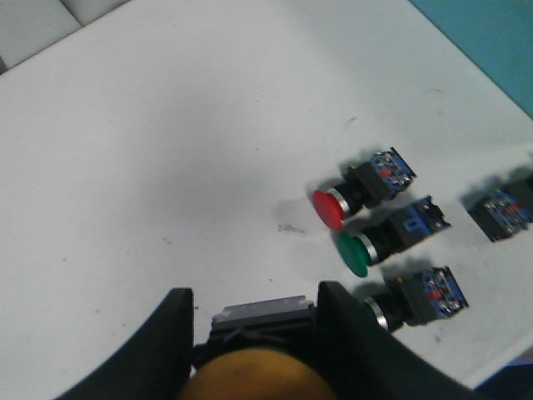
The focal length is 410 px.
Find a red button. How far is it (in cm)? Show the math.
Position in the image: (328, 208)
Opposite edges: (316, 190), (342, 229)
Apparent span = √((342 − 316)² + (229 − 190)²) = 47 px
Real span ≈ 3.6 cm
Distance = focal length × real span / apparent span = 410 × 3.6 / 47 = 31.4 cm
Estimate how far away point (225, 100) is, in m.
0.374
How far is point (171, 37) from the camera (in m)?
0.393
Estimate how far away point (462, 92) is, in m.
0.359
